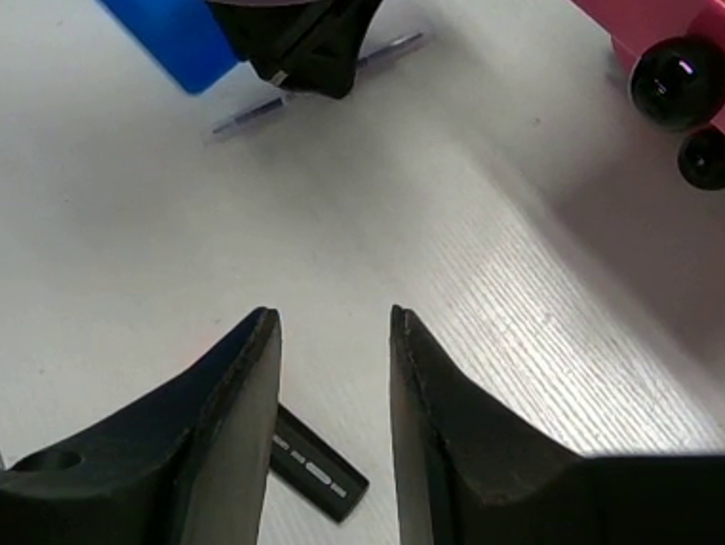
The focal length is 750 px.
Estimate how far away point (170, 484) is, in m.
0.068
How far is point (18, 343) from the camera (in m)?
0.417
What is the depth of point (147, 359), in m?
0.400
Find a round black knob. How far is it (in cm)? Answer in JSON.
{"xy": [680, 79], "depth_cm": 23.3}
